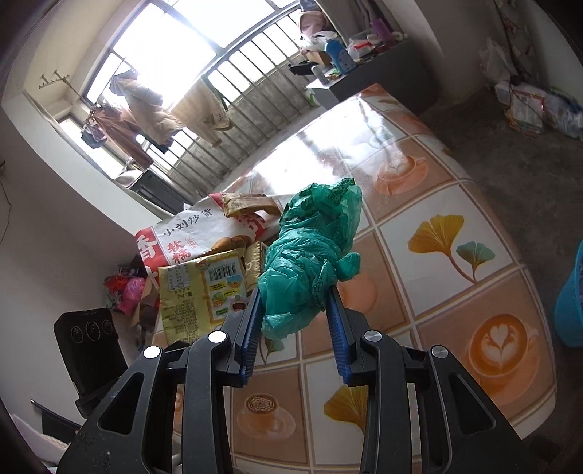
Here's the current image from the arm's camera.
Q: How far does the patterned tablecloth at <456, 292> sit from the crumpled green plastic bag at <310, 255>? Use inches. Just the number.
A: 4.1
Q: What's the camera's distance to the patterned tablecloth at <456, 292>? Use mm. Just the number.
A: 123
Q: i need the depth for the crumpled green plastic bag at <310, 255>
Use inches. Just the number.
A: 5.1
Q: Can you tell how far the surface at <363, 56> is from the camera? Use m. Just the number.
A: 0.801
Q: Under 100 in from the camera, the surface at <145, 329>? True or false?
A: true
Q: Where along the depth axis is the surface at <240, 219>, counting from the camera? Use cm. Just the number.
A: 28.6
